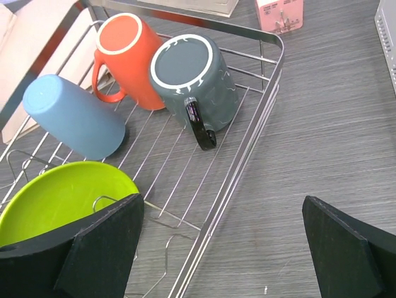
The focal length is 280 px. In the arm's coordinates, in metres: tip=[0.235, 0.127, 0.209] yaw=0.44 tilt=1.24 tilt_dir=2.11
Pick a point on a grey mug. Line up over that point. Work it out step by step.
Grey mug: at (191, 81)
Where the gripper would land: (269, 240)
Offset right in the image ≈ -0.057 m
Offset up in the image ≈ 0.146 m
Image right, in the arm's axes = (cos(yaw), sin(yaw)) = (cos(0.44), sin(0.44)) = (0.905, 0.426)
Image up, in the arm's axes = (-sin(yaw), cos(yaw)) = (-0.426, 0.905)
Move = offset right * image right + offset up * image up = -0.057 * (0.905, 0.426) + 0.146 * (-0.426, 0.905) = (-0.114, 0.108) m
Target = tip + move = (0.235, 0.127) + (-0.114, 0.108) = (0.121, 0.235) m
Distance to move = sqrt((-0.114)^2 + 0.108^2) = 0.157 m
Lined up to begin with (within 0.02 m)? 0.157 >= 0.02, so no
